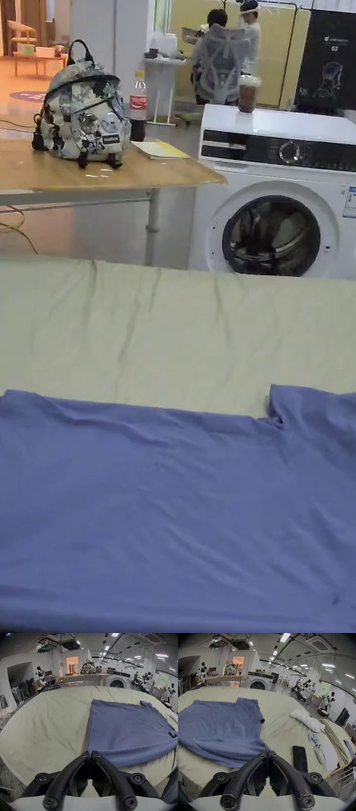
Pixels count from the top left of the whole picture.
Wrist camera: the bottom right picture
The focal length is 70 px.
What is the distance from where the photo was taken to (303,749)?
0.29m

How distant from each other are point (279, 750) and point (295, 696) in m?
4.98

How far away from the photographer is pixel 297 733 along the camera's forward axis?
0.38 m

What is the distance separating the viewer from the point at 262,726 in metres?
0.37

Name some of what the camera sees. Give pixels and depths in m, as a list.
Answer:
- dark phone (300, 758): 0.248 m

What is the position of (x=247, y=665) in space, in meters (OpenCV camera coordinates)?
(-1.775, -4.971, 4.275)

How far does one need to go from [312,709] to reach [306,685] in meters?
1.58

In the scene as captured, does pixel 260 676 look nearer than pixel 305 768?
No

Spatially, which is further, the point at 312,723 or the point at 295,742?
the point at 312,723

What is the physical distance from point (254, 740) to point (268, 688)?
1.45 meters

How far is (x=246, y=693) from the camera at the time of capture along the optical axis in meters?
0.68

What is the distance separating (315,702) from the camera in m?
4.23

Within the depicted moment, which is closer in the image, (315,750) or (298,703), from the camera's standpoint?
(315,750)

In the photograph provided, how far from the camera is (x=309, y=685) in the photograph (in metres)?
3.08

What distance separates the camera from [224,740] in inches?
9.16

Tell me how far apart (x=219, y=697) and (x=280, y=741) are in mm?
650

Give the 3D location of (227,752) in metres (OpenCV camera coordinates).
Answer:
(-0.137, 0.106, 0.184)

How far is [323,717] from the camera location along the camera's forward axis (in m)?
2.79
